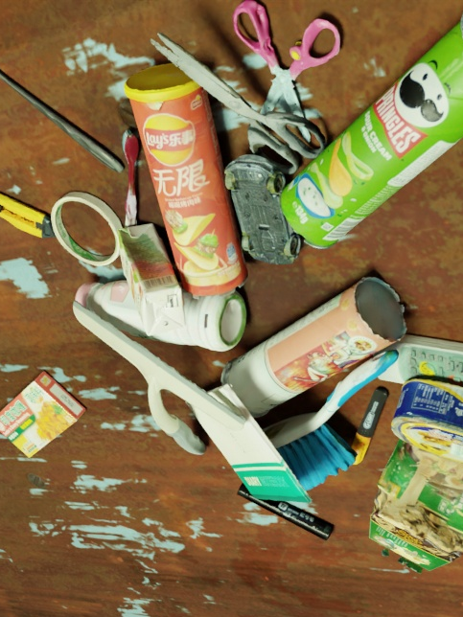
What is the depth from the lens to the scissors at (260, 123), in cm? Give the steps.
Edges: (150, 41), (324, 143)
Actual size across the view ~ 17.3 cm
Apparent size = sqrt((324 - 150)**2 + (143 - 41)**2) = 202 px
Focal length ~ 880 px
Depth = focal length * actual size / apparent size = 880 * 17.3 / 202 = 75.4 cm
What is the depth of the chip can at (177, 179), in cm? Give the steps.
Edges: (157, 64), (224, 294)
Actual size across the view ~ 22.4 cm
Apparent size = sqrt((224 - 157)**2 + (294 - 64)**2) = 240 px
Depth = focal length * actual size / apparent size = 880 * 22.4 / 240 = 82.1 cm
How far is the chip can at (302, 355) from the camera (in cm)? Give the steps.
Edges: (240, 399), (399, 298)
Actual size across the view ~ 19.3 cm
Apparent size = sqrt((399 - 240)**2 + (399 - 298)**2) = 188 px
Depth = focal length * actual size / apparent size = 880 * 19.3 / 188 = 90.3 cm
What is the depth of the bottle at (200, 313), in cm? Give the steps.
Edges: (75, 300), (247, 317)
Actual size across the view ~ 18.7 cm
Apparent size = sqrt((247 - 75)**2 + (317 - 300)**2) = 173 px
Depth = focal length * actual size / apparent size = 880 * 18.7 / 173 = 95.1 cm
